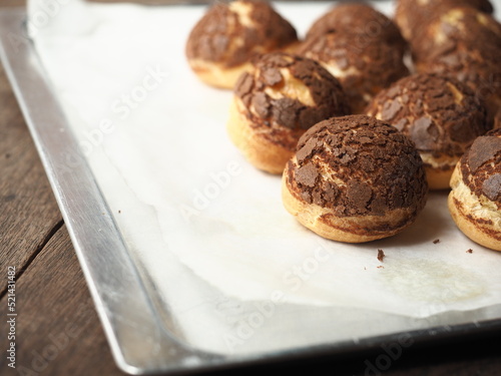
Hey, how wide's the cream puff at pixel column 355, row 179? 6.4 cm
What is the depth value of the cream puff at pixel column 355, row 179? 42.7 cm
